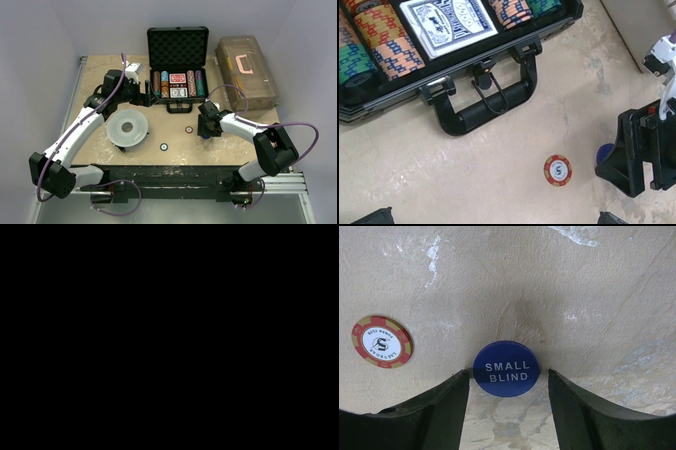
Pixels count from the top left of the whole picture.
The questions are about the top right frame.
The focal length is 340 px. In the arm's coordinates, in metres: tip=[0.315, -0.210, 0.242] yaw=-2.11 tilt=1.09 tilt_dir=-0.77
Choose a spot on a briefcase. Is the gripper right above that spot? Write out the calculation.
Briefcase: pixel (342, 112)
Going straight down, the gripper lands at: (415, 223)
Gap right in the picture ≈ -0.075 m
Gap up in the picture ≈ 0.093 m
Picture right, in the arm's axes = (cos(yaw), sin(yaw)) = (cos(-2.11), sin(-2.11)) = (-0.513, -0.858)
Picture up, in the arm's axes = (-sin(yaw), cos(yaw)) = (0.858, -0.513)
Move = gap right · picture right + gap up · picture up = -0.075 · (-0.513, -0.858) + 0.093 · (0.858, -0.513) = (0.118, 0.017) m
Goal = tip + move = (0.315, -0.210) + (0.118, 0.017) = (0.433, -0.193) m
Distance to move = √(0.118² + 0.017²) = 0.119 m
Lined up (within 0.02 m)? 0.119 ≥ 0.02, so no
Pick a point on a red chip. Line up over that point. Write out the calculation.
Red chip: pixel (558, 168)
Going straight down, the gripper lands at: (415, 223)
Gap right in the picture ≈ 0.173 m
Gap up in the picture ≈ 0.070 m
Picture right, in the arm's axes = (cos(yaw), sin(yaw)) = (cos(-2.11), sin(-2.11)) = (-0.513, -0.858)
Picture up, in the arm's axes = (-sin(yaw), cos(yaw)) = (0.858, -0.513)
Move = gap right · picture right + gap up · picture up = 0.173 · (-0.513, -0.858) + 0.070 · (0.858, -0.513) = (-0.029, -0.184) m
Goal = tip + move = (0.315, -0.210) + (-0.029, -0.184) = (0.286, -0.394) m
Distance to move = √((-0.029)² + (-0.184)²) = 0.186 m
Lined up already (within 0.02 m)? 0.186 ≥ 0.02, so no
